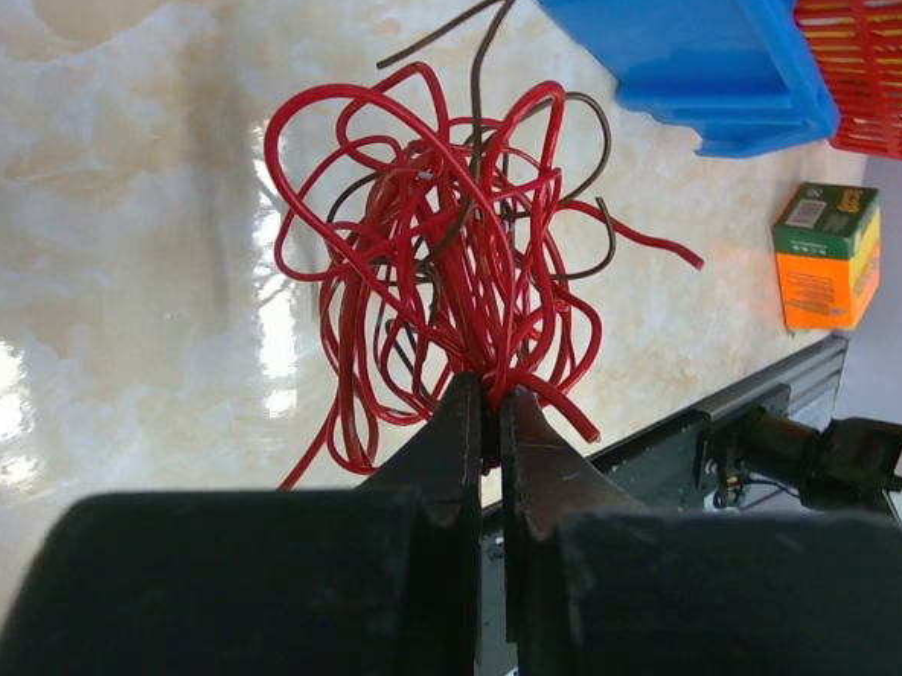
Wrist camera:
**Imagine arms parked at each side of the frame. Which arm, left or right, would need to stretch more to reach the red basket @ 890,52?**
left

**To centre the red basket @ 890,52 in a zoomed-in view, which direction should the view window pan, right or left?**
right

